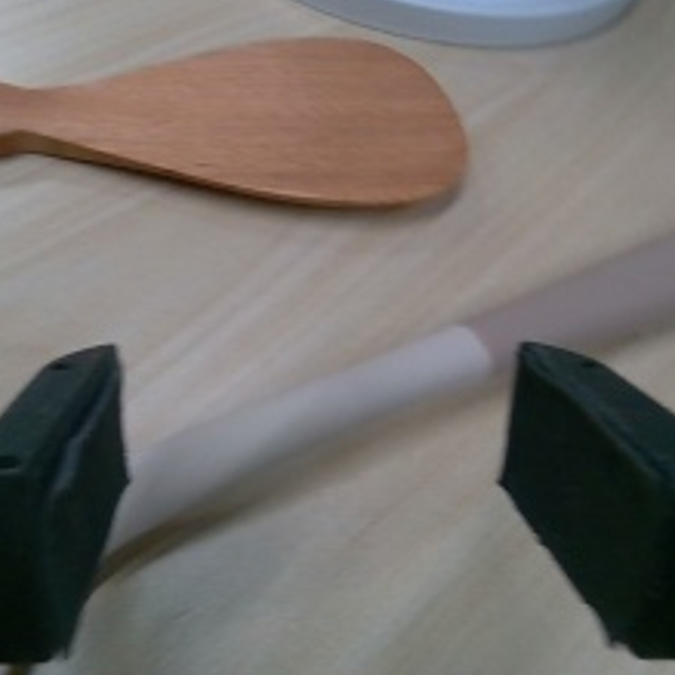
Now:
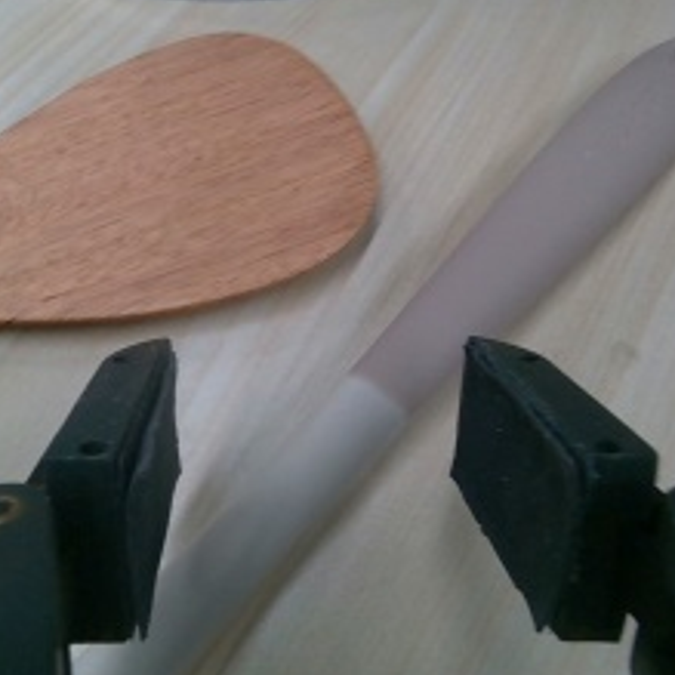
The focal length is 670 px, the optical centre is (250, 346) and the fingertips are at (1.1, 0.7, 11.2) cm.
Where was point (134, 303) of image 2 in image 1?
[269, 185]
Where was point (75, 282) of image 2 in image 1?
[226, 161]
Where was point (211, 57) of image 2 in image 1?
[357, 54]
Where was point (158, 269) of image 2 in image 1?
[291, 170]
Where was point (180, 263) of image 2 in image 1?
[308, 171]
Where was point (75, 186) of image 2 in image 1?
[237, 104]
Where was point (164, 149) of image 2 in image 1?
[310, 100]
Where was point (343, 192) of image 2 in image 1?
[441, 162]
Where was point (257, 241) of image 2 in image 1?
[369, 174]
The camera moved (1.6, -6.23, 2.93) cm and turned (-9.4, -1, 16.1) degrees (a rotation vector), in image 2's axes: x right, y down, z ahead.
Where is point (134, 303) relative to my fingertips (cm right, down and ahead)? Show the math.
Same point in image 1: (269, 185)
Lens distortion: small
With the camera's turn undone = (269, 185) rotated by (9.4, 1, -16.1) degrees = (218, 64)
Shift in y = 64 - 303 = -239 px
Pixels from centre = 64 - 346 = -282 px
Depth = (focal length * move down - pixels from centre * move ahead) / shift = (670 * (-6.23) - (-282) * 2.93) / (-239) = (-4174.1 - (-826.26)) / (-239) = -3347.84 / (-239) = 14.0 cm
Right of the camera = (x - centre x) * depth / focal length = (134 - 250) * 14.0 / 670 = -2.4 cm
Down from the camera = (y - centre y) * depth / focal length = (303 - 346) * 14.0 / 670 = -0.9 cm
From the fingertips = (right, down, depth) - fingertips = (-2.4, -0.9, 14.0) - (1.1, 0.7, 11.2) = (-3.5, -1.6, 2.8) cm
Between the fingers? no
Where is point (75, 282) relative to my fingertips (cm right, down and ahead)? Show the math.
Same point in image 1: (226, 161)
Lens distortion: small
With the camera's turn undone = (226, 161) rotated by (9.4, 1, -16.1) degrees = (167, 51)
Shift in y = 51 - 282 = -231 px
Pixels from centre = 51 - 346 = -295 px
Depth = (focal length * move down - pixels from centre * move ahead) / shift = (670 * (-6.23) - (-295) * 2.93) / (-231) = (-4174.1 - (-864.35)) / (-231) = -3309.75 / (-231) = 14.3 cm
Right of the camera = (x - centre x) * depth / focal length = (75 - 250) * 14.3 / 670 = -3.7 cm
Down from the camera = (y - centre y) * depth / focal length = (282 - 346) * 14.3 / 670 = -1.4 cm
From the fingertips = (right, down, depth) - fingertips = (-3.7, -1.4, 14.3) - (1.1, 0.7, 11.2) = (-4.8, -2.1, 3.1) cm
Between the fingers? no
